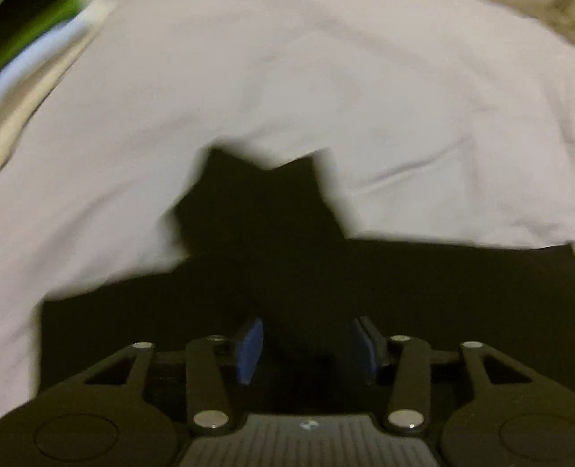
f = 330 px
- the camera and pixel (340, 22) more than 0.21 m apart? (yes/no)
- Yes
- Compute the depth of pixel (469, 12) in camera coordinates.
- About 71.2 cm from the camera.
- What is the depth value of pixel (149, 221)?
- It's 25.8 cm away.
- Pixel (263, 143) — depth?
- I'd estimate 32.8 cm.
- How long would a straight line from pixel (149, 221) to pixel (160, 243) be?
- That's roughly 2.3 cm.
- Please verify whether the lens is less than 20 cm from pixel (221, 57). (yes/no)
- No
